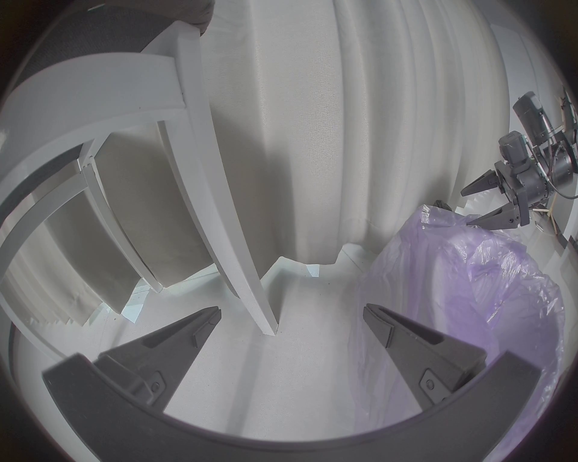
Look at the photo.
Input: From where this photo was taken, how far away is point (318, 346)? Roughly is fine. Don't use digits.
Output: twenty-five centimetres
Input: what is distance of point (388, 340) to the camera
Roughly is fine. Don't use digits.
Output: six centimetres
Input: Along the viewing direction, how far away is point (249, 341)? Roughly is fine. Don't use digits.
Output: twenty-seven centimetres
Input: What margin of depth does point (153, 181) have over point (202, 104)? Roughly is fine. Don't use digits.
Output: seventeen centimetres
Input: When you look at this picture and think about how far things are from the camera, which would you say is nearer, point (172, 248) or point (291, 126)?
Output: point (291, 126)
